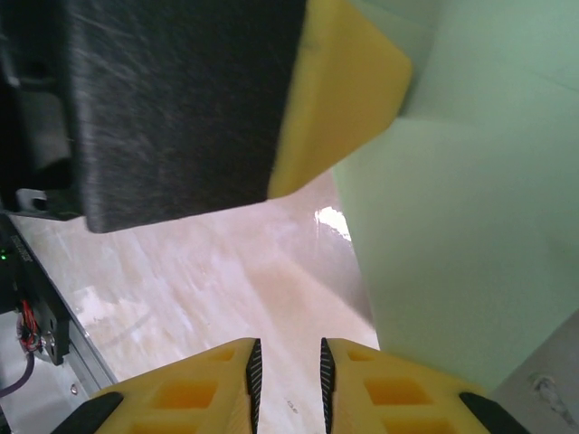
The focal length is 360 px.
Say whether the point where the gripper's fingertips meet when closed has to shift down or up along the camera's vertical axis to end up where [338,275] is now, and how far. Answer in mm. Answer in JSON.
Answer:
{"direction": "up", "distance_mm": 19}

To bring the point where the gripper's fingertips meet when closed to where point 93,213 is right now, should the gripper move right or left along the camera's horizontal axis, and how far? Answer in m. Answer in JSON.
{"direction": "left", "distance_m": 0.035}

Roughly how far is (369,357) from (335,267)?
0.111ft

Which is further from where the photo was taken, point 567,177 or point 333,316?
point 333,316

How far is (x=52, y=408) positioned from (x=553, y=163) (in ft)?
1.664

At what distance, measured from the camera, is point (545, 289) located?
0.073 meters

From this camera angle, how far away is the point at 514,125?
0.233 ft

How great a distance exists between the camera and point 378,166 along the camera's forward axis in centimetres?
9.2

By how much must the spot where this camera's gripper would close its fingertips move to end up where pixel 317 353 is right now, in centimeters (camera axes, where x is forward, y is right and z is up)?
(2.6, 0.9, -0.9)

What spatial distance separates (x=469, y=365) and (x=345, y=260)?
0.134 ft

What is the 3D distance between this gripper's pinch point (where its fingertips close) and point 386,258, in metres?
0.036

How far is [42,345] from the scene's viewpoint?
1.124 feet

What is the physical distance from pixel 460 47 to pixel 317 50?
0.137ft

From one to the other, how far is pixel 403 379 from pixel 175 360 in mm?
150

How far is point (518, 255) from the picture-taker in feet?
0.246

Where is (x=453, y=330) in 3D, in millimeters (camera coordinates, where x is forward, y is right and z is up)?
(87, 41, -27)

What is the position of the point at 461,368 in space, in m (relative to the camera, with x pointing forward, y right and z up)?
(0.088, 0.043, -0.037)

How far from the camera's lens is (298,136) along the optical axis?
0.191 feet

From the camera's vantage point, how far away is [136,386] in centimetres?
6.6

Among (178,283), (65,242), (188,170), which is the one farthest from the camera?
(65,242)

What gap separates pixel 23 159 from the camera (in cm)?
6.6

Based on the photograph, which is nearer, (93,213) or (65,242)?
(93,213)

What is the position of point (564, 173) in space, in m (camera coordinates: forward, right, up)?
(0.067, 0.053, 0.009)

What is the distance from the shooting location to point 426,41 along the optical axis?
0.078m

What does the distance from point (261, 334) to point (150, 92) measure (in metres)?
0.106

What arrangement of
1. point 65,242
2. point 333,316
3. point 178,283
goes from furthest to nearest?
point 65,242 > point 178,283 > point 333,316
